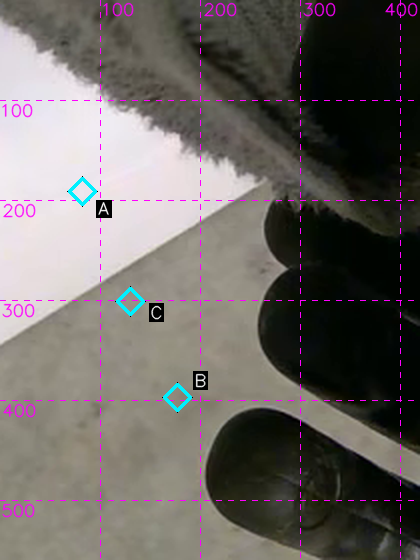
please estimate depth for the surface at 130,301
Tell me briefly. Somewhere near 30.4 in.
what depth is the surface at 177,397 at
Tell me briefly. Somewhere near 28.9 in.
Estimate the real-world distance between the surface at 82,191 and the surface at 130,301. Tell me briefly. Close to 6.4 in.
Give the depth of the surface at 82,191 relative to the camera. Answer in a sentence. Its depth is about 25.2 in.
